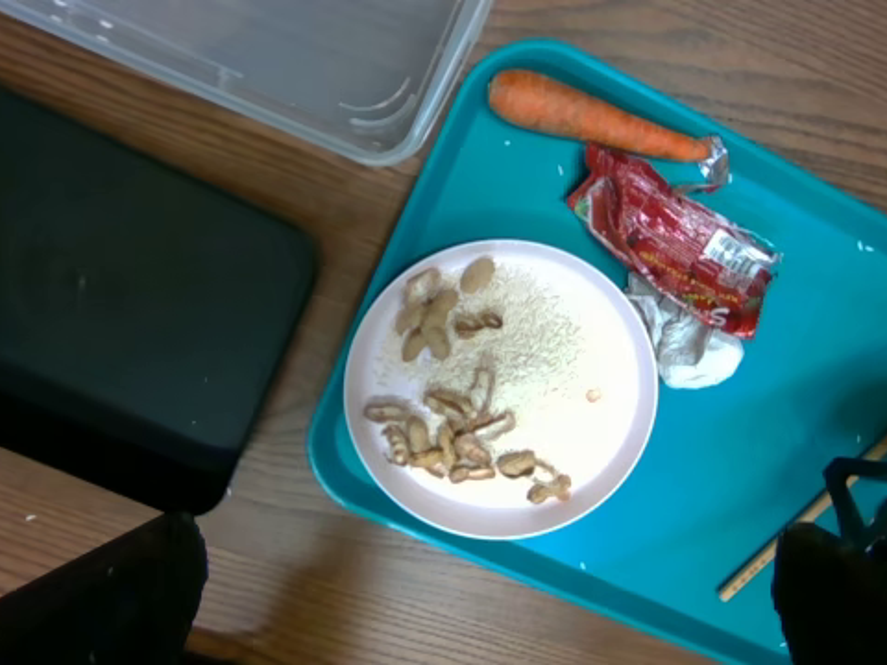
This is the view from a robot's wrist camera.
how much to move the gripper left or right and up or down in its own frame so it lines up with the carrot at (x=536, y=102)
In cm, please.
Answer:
Right 2.4 centimeters / up 4.3 centimeters.
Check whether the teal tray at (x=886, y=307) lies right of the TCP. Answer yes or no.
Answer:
Yes.
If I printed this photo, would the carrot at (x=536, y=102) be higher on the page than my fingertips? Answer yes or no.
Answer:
Yes.
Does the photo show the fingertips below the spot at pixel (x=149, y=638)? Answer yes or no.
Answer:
No.
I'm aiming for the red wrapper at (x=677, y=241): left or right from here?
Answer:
Right.
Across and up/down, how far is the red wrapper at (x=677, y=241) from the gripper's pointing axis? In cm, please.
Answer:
Right 10.8 centimeters / down 3.2 centimeters.
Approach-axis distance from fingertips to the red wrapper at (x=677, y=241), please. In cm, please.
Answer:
26.4 centimeters.
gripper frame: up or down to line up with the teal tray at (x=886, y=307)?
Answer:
Down.
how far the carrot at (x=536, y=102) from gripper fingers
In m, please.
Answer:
0.273 meters.
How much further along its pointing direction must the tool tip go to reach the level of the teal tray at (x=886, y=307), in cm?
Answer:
27.6 centimeters.
